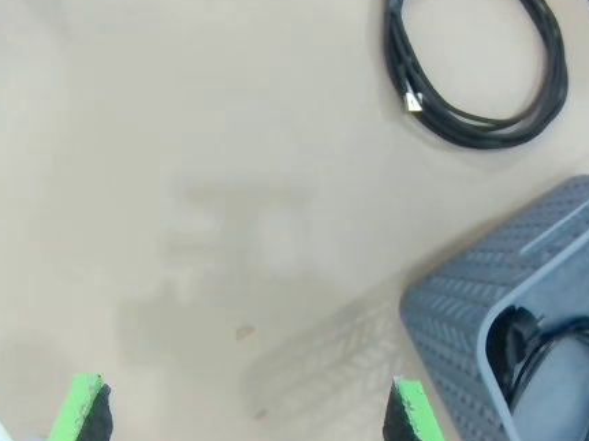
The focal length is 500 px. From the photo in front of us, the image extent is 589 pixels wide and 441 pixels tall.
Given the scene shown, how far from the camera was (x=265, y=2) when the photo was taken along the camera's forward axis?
323 mm

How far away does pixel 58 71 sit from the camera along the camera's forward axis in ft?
0.98

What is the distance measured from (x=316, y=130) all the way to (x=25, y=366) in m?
0.26

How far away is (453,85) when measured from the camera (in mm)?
344

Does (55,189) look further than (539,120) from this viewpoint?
No

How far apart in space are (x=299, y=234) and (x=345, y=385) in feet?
0.36

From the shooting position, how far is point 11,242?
295 millimetres

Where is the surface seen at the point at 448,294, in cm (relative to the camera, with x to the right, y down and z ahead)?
(9.0, 4.2, 27.8)

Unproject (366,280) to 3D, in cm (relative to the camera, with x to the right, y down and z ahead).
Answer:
(4.9, 4.0, 33.2)

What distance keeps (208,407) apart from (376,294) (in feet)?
0.45

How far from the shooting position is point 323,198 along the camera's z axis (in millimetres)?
328

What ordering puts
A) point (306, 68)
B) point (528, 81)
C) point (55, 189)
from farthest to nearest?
point (528, 81) → point (306, 68) → point (55, 189)

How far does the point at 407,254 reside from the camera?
1.105ft

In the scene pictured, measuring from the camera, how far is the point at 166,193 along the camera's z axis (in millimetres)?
312

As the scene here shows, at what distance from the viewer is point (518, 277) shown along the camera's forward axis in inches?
9.01

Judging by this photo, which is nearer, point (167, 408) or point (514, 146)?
point (167, 408)

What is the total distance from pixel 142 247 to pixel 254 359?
104 millimetres

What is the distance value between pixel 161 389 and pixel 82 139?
0.570ft

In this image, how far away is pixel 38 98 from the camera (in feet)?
0.98

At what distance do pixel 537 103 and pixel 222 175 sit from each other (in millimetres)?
247

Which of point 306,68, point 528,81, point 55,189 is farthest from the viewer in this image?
point 528,81

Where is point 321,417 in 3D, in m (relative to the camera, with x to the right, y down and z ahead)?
(0.019, 0.136, 0.326)

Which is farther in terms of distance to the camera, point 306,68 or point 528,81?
point 528,81
